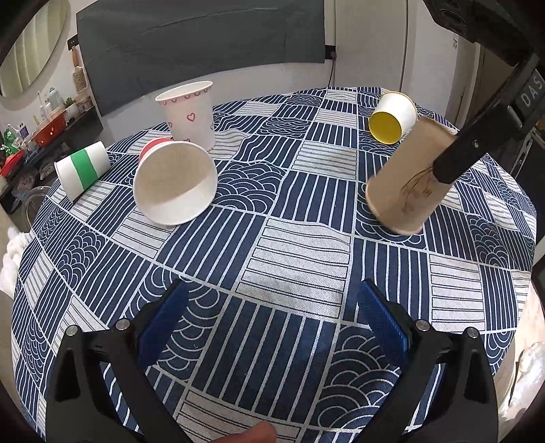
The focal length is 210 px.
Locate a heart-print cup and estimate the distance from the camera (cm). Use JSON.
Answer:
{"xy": [190, 114], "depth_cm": 20.6}

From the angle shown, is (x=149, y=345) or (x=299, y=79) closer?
(x=149, y=345)

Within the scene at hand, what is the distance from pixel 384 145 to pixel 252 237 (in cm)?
23.8

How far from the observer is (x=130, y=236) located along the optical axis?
17.2 cm

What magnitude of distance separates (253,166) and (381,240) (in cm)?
15.3

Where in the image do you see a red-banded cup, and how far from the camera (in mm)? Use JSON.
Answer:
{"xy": [173, 180], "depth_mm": 169}

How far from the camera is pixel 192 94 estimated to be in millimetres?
186

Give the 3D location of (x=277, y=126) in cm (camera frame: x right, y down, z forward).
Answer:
(0.8, -14.5, 29.7)

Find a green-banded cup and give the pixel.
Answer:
(83,167)

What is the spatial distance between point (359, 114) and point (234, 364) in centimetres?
41.9

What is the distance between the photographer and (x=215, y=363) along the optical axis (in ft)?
0.345

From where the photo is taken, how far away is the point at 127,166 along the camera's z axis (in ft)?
0.854

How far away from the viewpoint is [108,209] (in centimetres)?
20.0

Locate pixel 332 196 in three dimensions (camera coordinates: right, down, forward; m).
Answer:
(0.058, -0.025, 0.193)

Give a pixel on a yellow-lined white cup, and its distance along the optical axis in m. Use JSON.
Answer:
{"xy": [391, 117], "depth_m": 0.227}

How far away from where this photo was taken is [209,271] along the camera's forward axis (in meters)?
0.148

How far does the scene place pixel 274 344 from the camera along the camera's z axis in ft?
0.371

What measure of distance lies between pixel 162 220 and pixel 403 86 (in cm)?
93.6

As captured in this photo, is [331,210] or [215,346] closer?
[215,346]

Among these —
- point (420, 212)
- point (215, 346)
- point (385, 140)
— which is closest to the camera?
point (215, 346)

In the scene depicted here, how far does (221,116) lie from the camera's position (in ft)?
1.109
